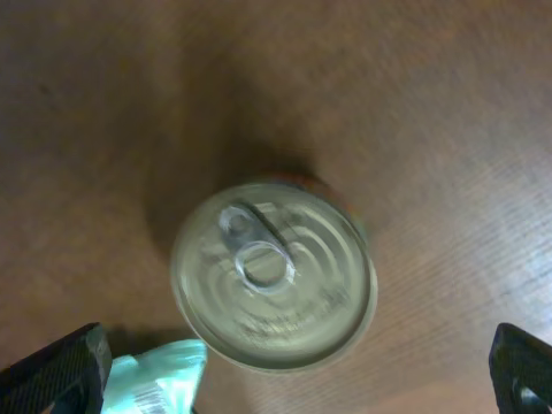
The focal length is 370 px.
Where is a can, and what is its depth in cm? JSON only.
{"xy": [275, 275], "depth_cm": 13.7}
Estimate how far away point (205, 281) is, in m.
0.140
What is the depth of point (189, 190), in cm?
16.6
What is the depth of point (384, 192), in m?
0.157
